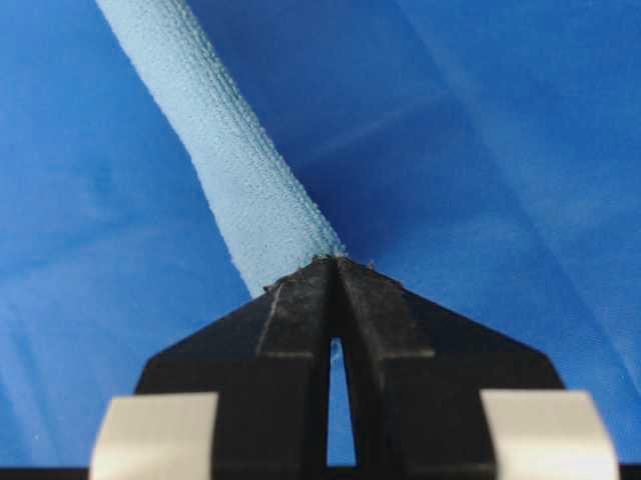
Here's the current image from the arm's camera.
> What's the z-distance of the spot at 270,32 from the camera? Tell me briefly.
Roughly 0.37 metres from the viewpoint.
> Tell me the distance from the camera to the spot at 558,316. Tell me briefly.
Approximately 0.32 metres.
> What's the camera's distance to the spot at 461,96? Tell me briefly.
Depth: 0.35 metres.
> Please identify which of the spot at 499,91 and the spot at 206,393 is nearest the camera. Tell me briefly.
The spot at 206,393, by the look of it.
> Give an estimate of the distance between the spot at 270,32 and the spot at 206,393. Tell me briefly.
roughly 0.32 metres
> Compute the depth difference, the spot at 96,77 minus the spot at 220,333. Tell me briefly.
It's 0.27 metres deeper.
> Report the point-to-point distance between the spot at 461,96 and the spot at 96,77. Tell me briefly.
Estimated: 0.20 metres.
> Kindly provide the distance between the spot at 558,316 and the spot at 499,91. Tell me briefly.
0.12 metres
